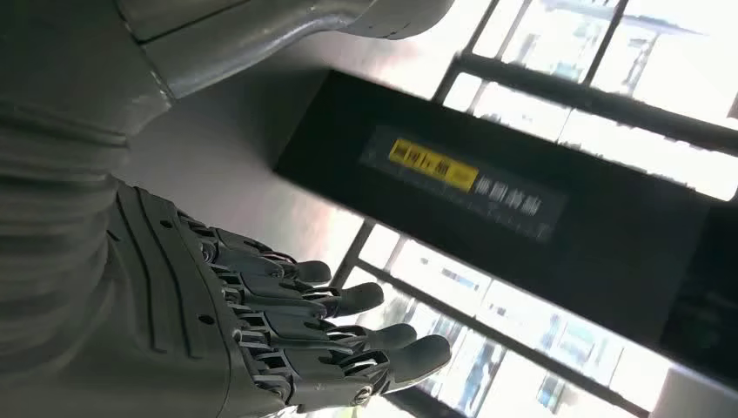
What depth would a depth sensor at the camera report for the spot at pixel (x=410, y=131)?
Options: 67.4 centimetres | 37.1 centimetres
37.1 centimetres
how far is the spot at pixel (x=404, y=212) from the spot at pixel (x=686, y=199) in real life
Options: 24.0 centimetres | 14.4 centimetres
24.0 centimetres
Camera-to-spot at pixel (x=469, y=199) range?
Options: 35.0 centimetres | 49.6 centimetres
35.0 centimetres
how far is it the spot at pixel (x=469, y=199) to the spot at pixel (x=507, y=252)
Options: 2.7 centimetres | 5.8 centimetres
5.8 centimetres
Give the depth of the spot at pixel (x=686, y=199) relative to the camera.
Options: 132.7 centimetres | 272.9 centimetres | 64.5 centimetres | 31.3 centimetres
31.3 centimetres
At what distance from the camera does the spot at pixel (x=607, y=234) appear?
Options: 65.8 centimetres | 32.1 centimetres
32.1 centimetres
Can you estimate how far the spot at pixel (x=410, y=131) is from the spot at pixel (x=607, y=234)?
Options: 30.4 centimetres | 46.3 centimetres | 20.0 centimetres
20.0 centimetres
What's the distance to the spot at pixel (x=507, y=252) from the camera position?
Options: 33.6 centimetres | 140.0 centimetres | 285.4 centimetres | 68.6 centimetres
33.6 centimetres
